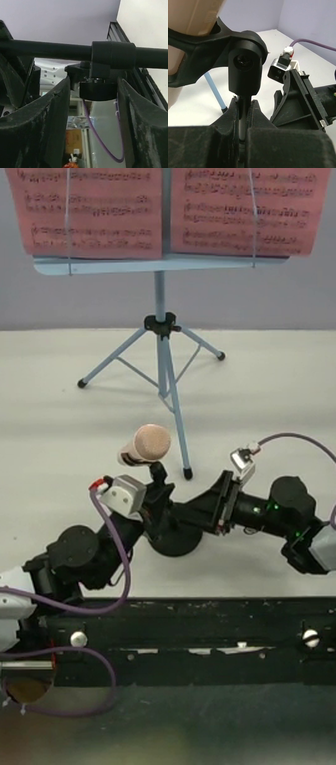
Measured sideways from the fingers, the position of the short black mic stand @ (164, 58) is 5.2 cm right.
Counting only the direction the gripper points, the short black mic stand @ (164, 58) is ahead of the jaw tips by 0.8 cm.
